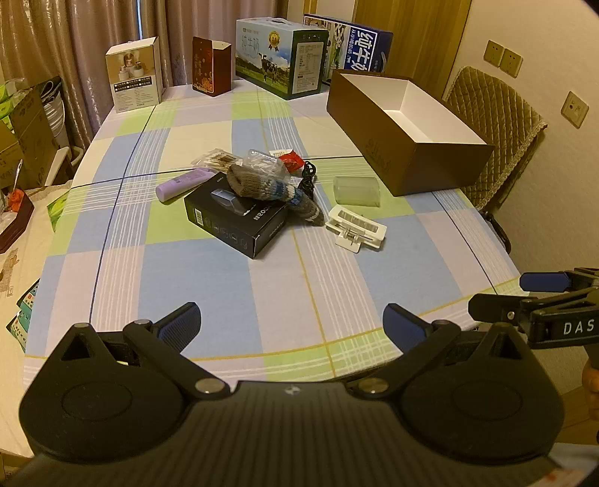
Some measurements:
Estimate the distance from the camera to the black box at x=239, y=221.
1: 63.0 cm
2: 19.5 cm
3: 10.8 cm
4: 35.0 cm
4
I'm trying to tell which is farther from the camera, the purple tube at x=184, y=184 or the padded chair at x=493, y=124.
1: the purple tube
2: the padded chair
2
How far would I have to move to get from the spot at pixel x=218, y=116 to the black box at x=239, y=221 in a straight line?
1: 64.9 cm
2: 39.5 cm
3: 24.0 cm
2
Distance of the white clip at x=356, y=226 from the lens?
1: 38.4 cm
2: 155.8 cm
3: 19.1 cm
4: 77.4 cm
1
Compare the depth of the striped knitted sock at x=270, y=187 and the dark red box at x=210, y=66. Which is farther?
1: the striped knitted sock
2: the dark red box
2
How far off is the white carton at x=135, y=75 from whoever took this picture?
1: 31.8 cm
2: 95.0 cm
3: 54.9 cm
3
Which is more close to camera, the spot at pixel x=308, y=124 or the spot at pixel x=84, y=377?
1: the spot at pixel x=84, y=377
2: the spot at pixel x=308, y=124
1
